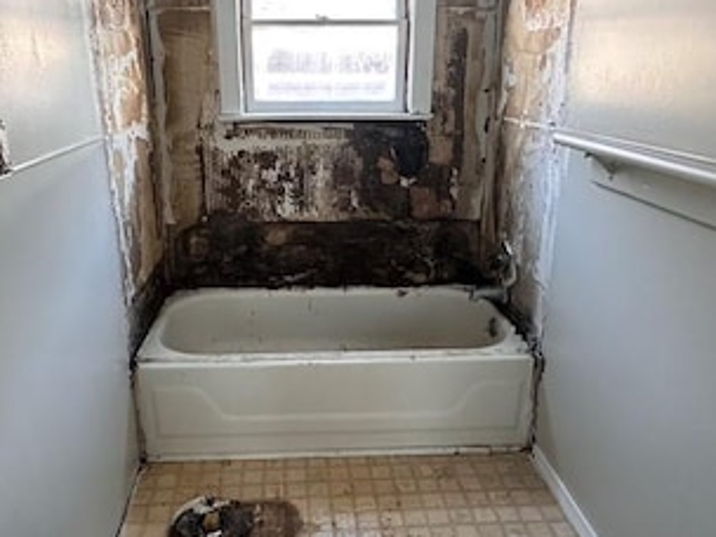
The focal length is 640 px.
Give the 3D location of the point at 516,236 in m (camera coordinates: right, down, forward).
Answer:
(0.62, -0.13, 2.62)

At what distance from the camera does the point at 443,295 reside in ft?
9.55

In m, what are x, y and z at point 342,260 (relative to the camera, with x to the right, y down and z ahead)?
(-0.08, -0.04, 3.05)

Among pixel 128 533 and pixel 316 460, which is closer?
pixel 128 533

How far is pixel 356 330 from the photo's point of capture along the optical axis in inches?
117

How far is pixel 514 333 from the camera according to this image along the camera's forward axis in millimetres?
2522

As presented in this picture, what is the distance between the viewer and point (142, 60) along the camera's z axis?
2551mm

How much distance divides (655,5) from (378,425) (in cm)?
161

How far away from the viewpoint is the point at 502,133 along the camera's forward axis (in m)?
2.78

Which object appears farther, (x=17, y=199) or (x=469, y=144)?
(x=469, y=144)

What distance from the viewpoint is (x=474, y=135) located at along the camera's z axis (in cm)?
294

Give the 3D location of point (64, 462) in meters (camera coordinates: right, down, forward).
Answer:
(-0.72, 0.47, 1.54)

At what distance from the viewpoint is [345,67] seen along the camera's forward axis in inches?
113

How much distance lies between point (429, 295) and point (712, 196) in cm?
161

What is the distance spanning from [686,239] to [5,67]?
1.49 metres

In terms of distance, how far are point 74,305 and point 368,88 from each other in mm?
1763

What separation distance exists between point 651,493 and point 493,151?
5.39 feet

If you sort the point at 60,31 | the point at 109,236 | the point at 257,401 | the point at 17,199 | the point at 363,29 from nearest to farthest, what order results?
the point at 17,199 < the point at 60,31 < the point at 109,236 < the point at 257,401 < the point at 363,29

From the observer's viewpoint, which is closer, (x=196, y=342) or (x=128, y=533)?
(x=128, y=533)

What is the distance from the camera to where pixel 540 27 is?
233 cm

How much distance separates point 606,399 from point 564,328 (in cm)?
35

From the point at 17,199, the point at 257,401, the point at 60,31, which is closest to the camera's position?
the point at 17,199

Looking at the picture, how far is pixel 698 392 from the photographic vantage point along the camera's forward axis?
4.78 feet
